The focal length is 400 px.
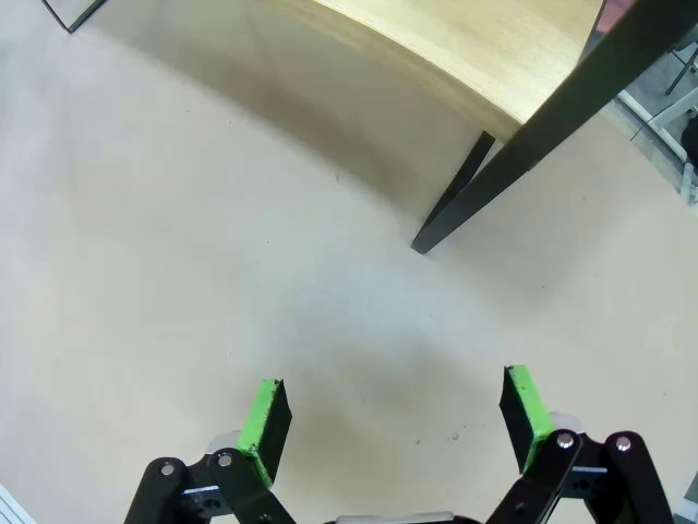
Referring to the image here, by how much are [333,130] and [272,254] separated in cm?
9.5

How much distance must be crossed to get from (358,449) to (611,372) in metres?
0.197

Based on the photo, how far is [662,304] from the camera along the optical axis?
25.2cm

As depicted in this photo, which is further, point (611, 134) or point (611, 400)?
point (611, 134)

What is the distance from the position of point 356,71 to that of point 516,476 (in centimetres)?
31.4

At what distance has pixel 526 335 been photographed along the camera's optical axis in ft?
0.811

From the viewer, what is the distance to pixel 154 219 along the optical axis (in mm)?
250

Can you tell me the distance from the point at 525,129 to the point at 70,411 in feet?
1.034

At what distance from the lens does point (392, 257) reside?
0.251 m

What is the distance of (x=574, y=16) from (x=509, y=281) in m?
0.180

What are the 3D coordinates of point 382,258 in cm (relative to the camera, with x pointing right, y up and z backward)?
(2.6, 0.9, -25.1)

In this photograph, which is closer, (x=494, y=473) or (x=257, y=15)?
(x=494, y=473)

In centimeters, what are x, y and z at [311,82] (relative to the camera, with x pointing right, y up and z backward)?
(-2.1, 13.8, -26.6)

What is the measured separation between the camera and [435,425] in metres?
0.238

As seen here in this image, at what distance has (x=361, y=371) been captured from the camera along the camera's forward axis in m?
0.242

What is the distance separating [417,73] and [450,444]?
0.221 m

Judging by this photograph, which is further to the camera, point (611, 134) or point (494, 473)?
point (611, 134)

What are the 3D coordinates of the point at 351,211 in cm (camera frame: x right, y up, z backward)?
(0.7, 3.9, -25.4)

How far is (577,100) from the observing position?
0.246 feet

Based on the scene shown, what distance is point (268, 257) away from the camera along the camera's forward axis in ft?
0.816

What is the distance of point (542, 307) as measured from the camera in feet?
0.820
